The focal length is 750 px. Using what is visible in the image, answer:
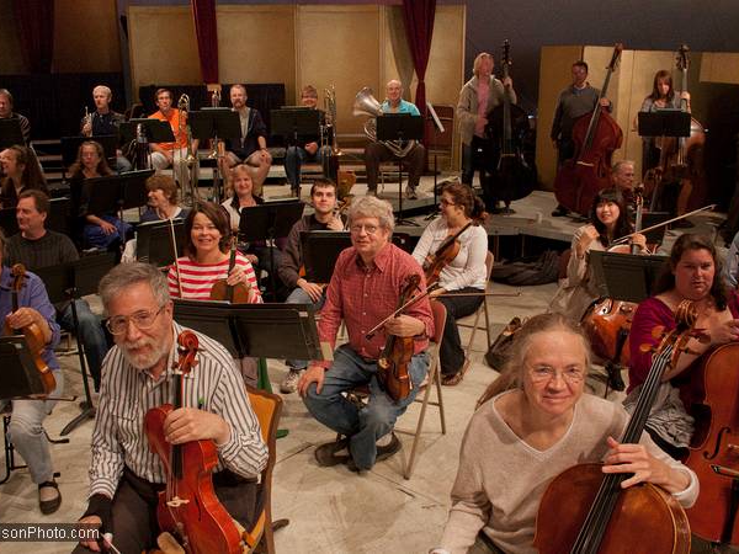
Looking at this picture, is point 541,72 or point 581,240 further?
point 541,72

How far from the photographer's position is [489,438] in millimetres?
2038

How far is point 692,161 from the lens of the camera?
7384mm

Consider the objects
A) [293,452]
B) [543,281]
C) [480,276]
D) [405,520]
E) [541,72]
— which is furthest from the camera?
[541,72]

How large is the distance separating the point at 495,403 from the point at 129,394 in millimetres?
1119

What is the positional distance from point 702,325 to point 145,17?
347 inches

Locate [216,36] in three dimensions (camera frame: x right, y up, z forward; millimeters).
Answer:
(-1983, 3114, 9717)

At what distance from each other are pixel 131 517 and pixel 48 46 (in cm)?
917

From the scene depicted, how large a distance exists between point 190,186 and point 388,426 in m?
5.56

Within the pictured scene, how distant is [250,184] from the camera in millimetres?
5666

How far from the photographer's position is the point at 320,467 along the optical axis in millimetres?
3774

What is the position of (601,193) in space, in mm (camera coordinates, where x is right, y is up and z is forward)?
(1430, 512, 4602)

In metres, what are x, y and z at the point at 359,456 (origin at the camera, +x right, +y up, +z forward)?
(-0.05, -0.87, 3.63)

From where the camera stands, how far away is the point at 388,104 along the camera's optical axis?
27.1ft

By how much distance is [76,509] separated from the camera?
3.49 m

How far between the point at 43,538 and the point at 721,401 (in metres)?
2.72

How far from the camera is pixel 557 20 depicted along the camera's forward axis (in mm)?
10060

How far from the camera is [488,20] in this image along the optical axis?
10303 mm

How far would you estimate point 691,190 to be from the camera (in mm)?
7322

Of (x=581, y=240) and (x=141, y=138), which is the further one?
(x=141, y=138)

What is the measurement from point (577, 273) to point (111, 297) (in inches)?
122

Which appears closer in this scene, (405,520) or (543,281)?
(405,520)

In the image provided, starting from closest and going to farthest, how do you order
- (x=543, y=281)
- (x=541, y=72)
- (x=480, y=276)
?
(x=480, y=276) → (x=543, y=281) → (x=541, y=72)
